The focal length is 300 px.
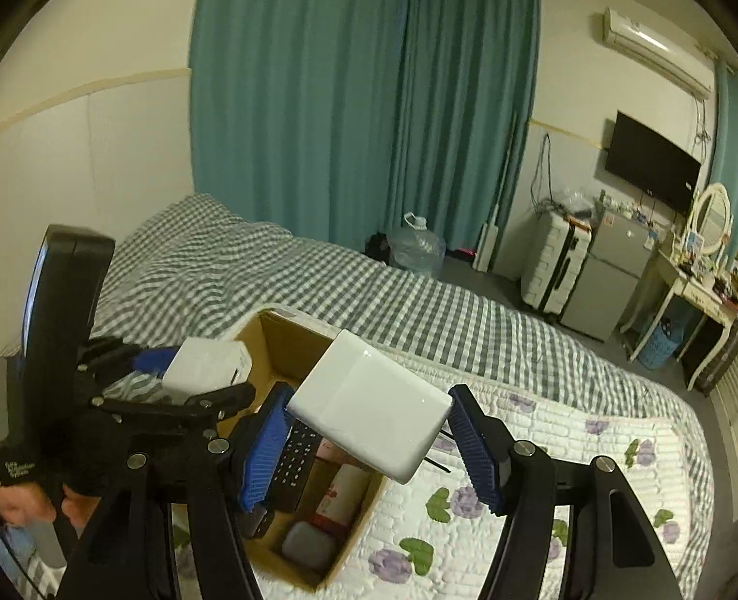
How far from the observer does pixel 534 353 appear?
41.8cm

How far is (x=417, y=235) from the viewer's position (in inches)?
61.80

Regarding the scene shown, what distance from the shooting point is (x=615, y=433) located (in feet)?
0.948

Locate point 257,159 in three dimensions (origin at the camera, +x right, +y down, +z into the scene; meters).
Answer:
(-0.461, -0.587, 1.082)

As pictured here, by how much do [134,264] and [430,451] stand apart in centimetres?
76.9

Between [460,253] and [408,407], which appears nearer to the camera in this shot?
[408,407]

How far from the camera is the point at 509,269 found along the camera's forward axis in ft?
6.693

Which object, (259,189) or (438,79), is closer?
(259,189)

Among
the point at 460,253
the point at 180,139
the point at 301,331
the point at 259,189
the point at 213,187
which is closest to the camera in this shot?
the point at 301,331

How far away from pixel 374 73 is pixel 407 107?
424 millimetres

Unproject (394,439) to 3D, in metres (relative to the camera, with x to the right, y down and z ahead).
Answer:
(0.008, 0.044, 0.088)

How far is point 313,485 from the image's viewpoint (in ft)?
0.901

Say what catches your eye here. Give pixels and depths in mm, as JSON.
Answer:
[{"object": "white power bank", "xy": [372, 412], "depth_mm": 92}]

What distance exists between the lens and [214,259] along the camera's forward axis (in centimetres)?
54.3

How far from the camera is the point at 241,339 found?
29.7 cm

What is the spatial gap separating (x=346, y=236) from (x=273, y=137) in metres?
0.876

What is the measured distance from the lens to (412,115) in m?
1.847

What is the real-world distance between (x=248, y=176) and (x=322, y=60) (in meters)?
0.681
